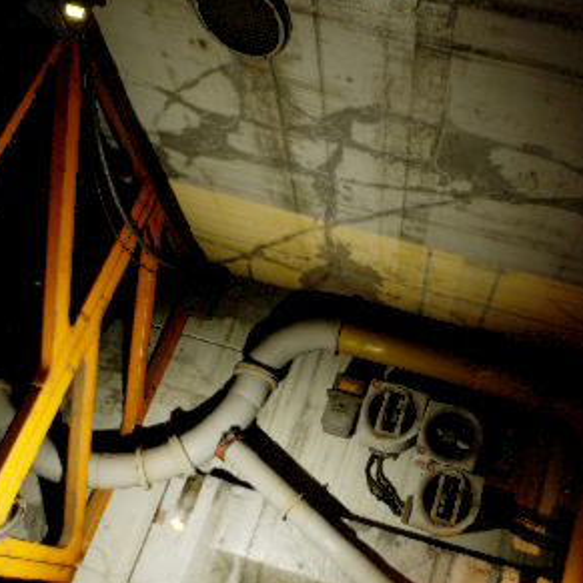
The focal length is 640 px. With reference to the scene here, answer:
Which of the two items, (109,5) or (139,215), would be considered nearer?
(109,5)

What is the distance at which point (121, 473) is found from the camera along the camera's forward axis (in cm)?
821

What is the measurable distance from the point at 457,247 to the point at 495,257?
0.45 meters

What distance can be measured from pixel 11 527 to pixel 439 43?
20.4 ft

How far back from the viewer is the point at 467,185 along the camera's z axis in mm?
6484

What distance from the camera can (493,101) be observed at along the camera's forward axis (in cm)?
548

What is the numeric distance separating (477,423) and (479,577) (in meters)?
1.99

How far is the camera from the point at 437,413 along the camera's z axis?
8250 millimetres

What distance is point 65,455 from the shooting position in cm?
829

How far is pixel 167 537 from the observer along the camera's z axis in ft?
26.6

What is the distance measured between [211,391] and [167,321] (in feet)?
4.44

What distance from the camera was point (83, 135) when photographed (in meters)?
7.28

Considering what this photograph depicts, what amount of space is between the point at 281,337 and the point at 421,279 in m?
2.09

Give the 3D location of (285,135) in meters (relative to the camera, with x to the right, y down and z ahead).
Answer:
(-0.01, -1.52, 6.92)

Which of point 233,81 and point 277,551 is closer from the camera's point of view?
point 233,81

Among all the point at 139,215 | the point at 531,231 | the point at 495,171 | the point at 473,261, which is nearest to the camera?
the point at 495,171

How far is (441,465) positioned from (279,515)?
224cm

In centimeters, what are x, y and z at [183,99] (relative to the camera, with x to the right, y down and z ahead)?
(-103, -186, 706)

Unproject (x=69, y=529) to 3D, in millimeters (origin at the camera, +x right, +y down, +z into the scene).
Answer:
(-2792, 3067, 8172)

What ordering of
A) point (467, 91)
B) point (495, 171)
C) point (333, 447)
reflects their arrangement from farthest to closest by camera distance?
point (333, 447) → point (495, 171) → point (467, 91)

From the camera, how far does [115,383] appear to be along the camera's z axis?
31.8 ft

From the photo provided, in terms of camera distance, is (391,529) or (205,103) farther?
(391,529)

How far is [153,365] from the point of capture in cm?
955
